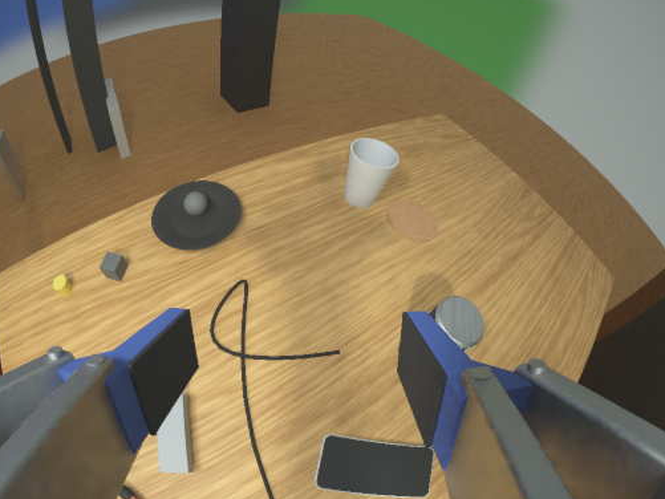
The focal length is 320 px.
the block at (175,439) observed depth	27.5 cm
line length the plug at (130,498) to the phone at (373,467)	29.1 cm
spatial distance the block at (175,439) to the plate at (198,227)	32.0 cm
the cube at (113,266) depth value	37.6 cm
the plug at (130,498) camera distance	22.4 cm
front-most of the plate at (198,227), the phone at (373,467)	the phone
